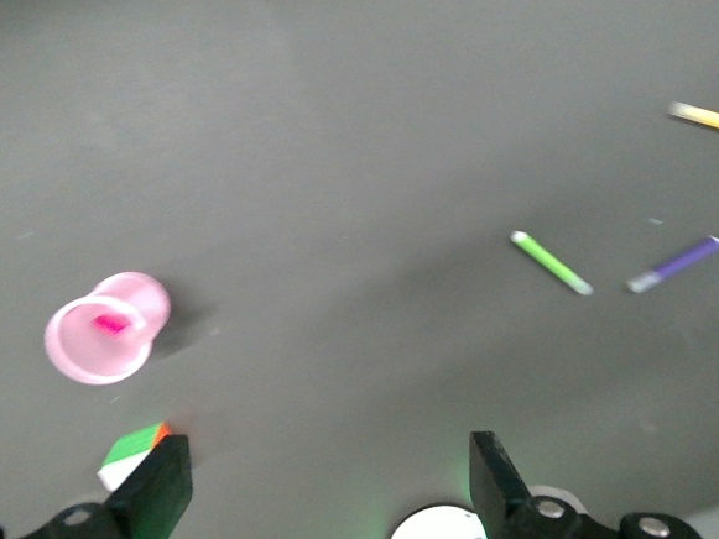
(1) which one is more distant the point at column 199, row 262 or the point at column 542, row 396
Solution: the point at column 542, row 396
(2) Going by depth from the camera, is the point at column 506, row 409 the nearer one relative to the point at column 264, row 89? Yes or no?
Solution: no
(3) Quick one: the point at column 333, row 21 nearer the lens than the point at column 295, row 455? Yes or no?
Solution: yes
